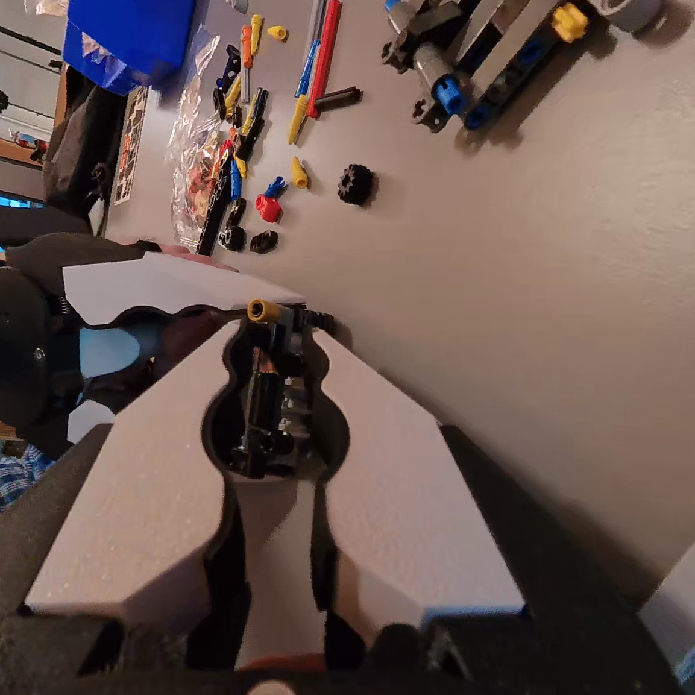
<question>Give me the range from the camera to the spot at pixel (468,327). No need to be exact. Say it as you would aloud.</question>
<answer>One hundred thirty-two millimetres.</answer>
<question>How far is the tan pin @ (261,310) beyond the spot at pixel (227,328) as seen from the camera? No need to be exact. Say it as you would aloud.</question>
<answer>Thirty-six millimetres.</answer>
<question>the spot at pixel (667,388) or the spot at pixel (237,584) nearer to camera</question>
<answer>The spot at pixel (667,388).</answer>
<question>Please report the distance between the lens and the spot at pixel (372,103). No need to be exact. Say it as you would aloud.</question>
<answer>One hundred eighty-six millimetres.</answer>
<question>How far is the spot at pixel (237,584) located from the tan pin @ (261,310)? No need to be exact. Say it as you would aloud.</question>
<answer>One hundred twenty-seven millimetres.</answer>
